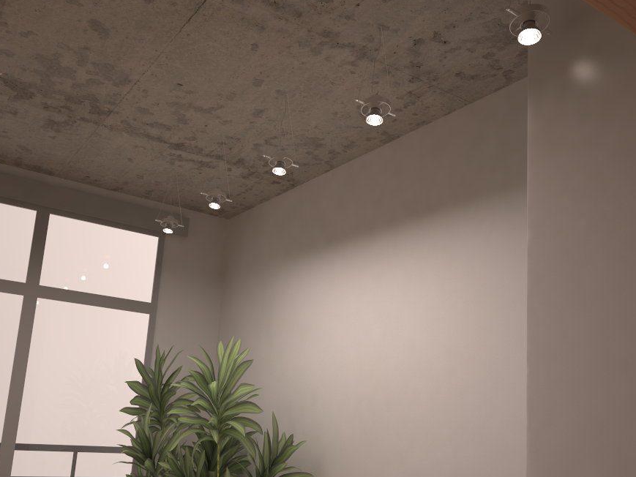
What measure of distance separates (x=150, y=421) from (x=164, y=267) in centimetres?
143

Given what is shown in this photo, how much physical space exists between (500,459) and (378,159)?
2.10 m

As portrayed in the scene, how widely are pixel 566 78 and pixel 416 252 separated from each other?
1.67m

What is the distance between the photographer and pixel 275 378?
483 centimetres

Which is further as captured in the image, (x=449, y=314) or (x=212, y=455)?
(x=212, y=455)

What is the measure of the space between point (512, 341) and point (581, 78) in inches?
52.8

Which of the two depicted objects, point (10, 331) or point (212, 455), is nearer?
point (212, 455)

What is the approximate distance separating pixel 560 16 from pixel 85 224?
163 inches

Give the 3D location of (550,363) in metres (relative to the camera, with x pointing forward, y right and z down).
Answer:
(2.06, 0.75, 0.40)

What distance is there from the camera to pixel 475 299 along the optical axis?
11.0ft

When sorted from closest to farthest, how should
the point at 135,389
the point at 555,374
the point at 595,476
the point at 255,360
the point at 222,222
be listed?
the point at 595,476, the point at 555,374, the point at 135,389, the point at 255,360, the point at 222,222

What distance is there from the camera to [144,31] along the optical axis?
10.5 feet

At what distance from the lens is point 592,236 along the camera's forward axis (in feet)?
6.71

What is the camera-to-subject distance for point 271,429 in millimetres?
4730

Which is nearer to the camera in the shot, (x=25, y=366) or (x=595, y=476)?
(x=595, y=476)

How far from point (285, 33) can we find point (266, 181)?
2.01 m

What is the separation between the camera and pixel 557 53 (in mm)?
2332

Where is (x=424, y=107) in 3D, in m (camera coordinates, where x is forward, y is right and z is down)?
(3.78, 0.61, -0.74)

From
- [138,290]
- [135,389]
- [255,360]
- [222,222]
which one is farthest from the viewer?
[222,222]

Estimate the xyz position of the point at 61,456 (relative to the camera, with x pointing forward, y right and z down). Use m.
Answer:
(4.87, -2.00, 1.69)

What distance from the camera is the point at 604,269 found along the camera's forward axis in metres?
1.98

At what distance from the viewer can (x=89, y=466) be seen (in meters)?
4.97

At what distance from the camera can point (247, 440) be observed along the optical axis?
154 inches
